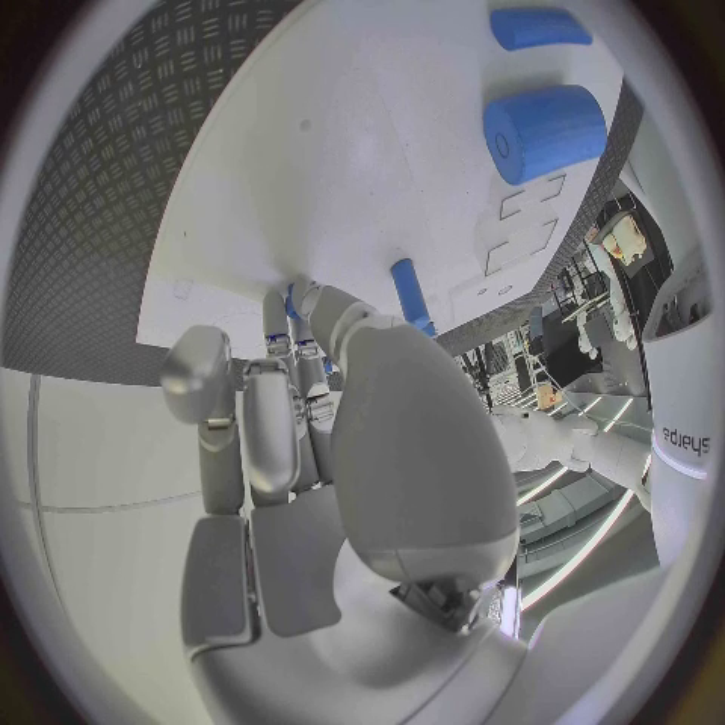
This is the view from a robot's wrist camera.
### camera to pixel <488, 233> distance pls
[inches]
Roughly 4.7 in.

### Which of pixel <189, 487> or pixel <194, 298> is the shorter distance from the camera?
It looks like pixel <194, 298> is nearer.

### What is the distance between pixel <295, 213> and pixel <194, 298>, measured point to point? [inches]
About 3.6 in apart.

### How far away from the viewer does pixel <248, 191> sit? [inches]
Maybe 2.9 in.

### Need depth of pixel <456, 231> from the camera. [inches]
The depth is 5.1 in.

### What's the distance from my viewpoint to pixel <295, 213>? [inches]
Maybe 3.6 in.

